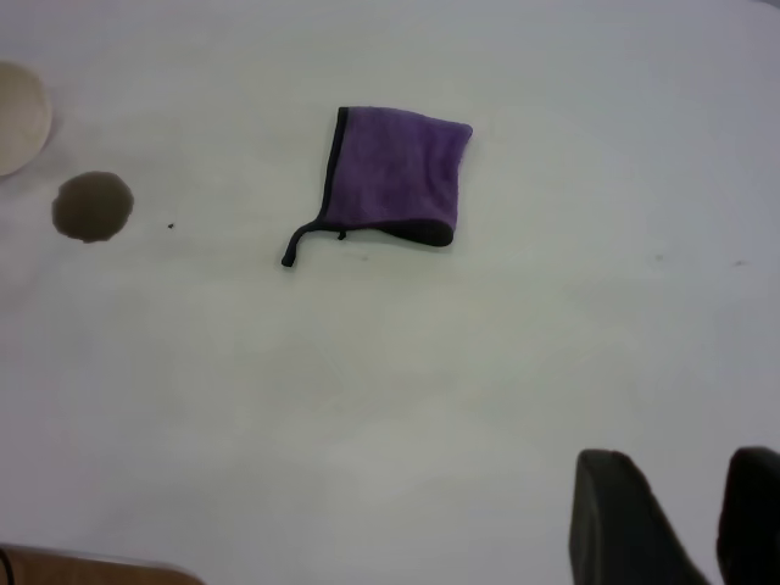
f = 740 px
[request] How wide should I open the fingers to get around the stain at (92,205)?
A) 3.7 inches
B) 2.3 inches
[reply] B
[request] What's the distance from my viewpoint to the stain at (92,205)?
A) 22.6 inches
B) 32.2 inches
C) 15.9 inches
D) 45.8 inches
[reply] A
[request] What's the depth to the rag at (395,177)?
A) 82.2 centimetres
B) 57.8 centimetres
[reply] B
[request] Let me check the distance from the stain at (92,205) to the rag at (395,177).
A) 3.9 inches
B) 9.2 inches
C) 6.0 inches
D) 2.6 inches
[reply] B
